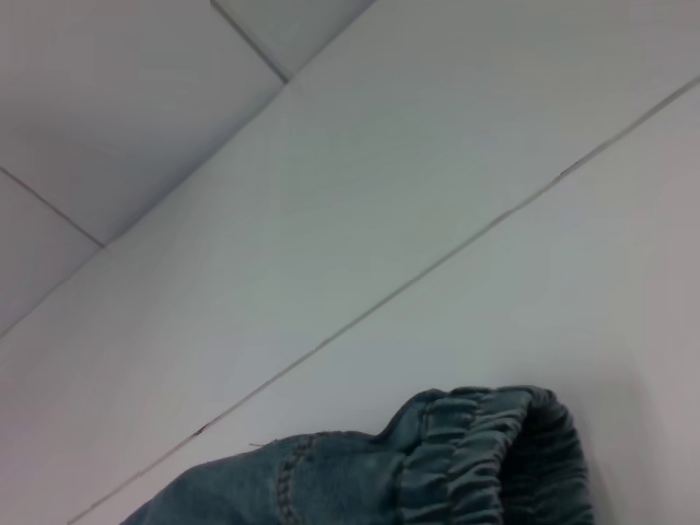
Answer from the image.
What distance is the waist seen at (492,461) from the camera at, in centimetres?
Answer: 21.8 cm
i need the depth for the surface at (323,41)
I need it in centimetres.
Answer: 84.0 cm
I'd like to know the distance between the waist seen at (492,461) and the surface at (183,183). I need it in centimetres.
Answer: 80.3 cm
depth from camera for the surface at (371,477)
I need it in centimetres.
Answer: 24.3 cm
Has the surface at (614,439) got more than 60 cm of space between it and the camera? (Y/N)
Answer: N
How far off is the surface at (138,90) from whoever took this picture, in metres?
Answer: 0.859 m
